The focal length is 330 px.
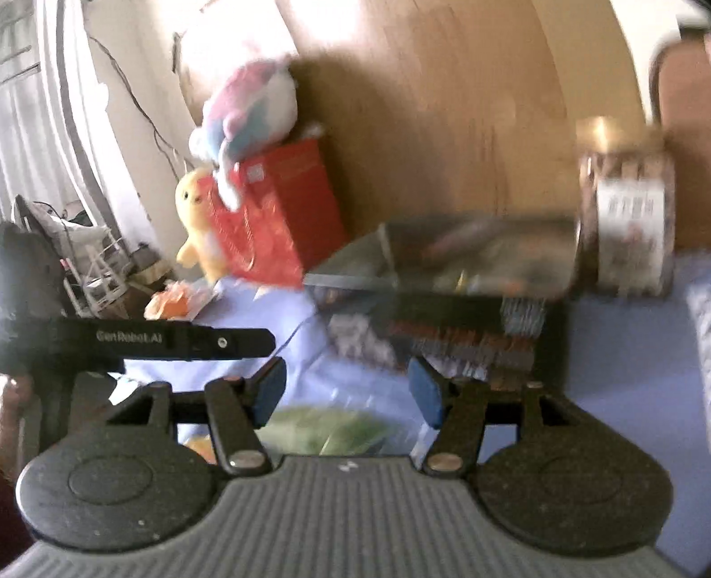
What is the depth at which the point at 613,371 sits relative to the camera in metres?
0.171

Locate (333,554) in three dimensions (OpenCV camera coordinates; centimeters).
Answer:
(-0.3, 3.5, 3.4)

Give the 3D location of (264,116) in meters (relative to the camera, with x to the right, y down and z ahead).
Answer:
(-0.111, -0.214, 0.365)

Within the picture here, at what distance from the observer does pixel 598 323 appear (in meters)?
0.215

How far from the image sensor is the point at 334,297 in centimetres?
24.9

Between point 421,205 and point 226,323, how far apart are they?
0.303m

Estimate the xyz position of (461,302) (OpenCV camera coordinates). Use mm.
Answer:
(58, 7, 177)

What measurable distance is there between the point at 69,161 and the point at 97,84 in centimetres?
51.8

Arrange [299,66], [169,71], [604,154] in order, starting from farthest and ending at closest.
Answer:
[169,71], [299,66], [604,154]

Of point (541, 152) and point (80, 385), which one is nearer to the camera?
point (80, 385)

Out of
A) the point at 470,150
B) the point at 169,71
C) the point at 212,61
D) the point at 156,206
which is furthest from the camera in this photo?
the point at 156,206

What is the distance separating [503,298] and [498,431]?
3.00 inches

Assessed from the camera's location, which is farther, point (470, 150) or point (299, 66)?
point (299, 66)

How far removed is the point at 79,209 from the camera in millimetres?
1026

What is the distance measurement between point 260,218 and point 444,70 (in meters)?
0.296

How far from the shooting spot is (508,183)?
0.342 meters

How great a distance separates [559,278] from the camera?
0.153 m

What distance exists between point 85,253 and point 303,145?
66.6cm

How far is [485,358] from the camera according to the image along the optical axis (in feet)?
0.607

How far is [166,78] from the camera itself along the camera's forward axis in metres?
0.570

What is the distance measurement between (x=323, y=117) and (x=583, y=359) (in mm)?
428

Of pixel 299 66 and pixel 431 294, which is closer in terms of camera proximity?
pixel 431 294

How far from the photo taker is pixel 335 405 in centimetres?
23.9
